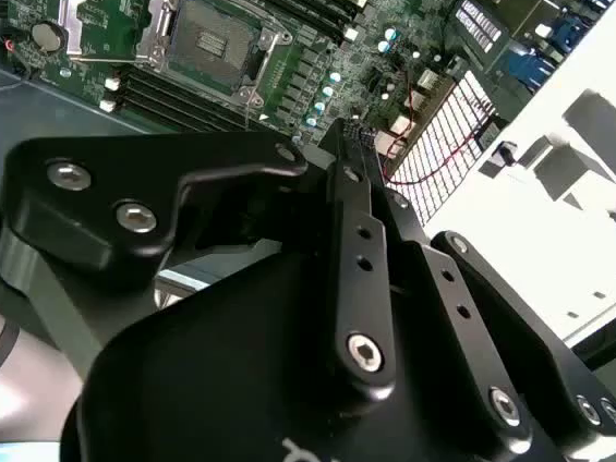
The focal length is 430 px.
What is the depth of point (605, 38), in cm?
16.6
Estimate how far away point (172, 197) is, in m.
0.08
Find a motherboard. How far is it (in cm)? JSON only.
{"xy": [287, 50], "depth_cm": 32.1}
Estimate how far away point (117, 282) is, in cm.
7.3
